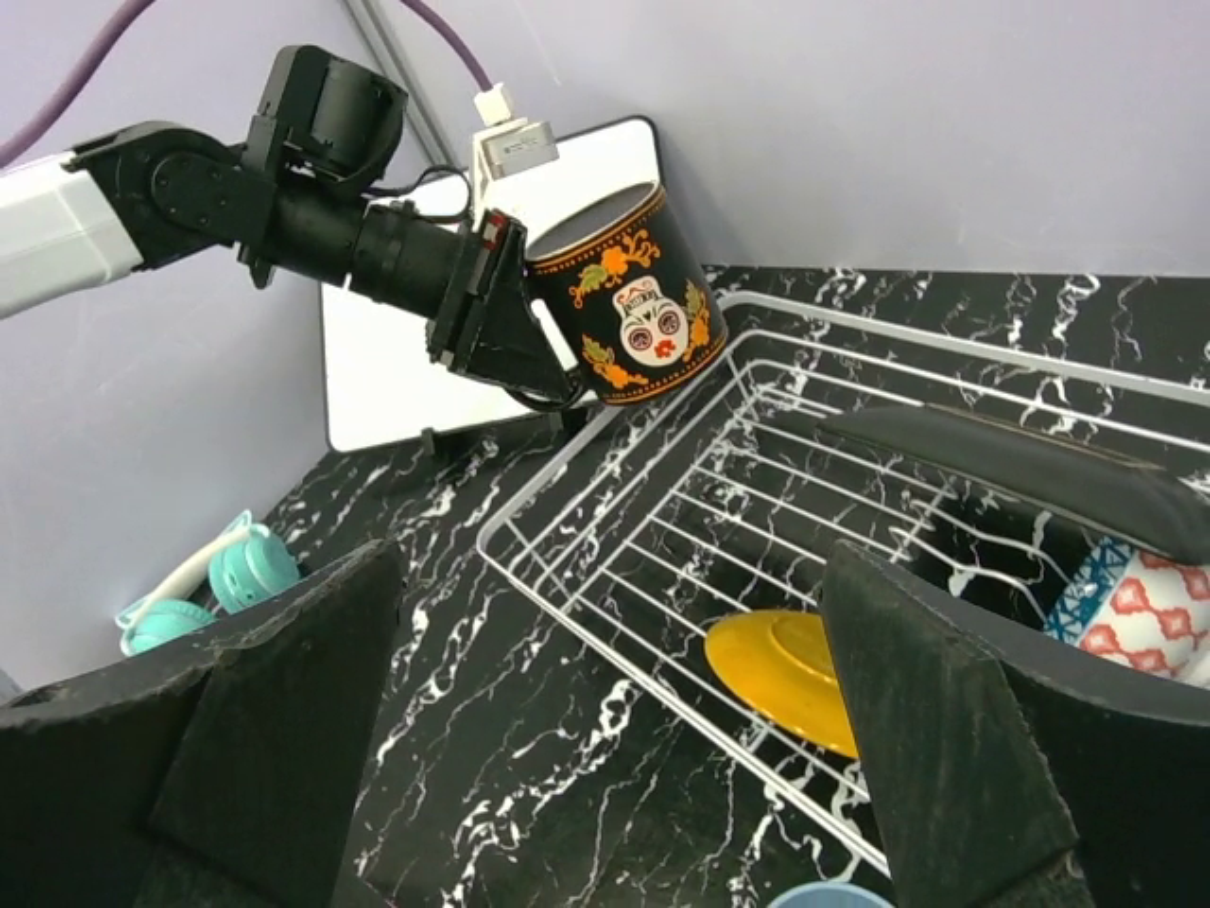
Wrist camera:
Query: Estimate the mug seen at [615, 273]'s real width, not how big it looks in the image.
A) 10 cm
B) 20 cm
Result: A)
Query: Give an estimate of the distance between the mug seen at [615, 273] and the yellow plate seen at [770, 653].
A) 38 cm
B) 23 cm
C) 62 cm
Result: B)
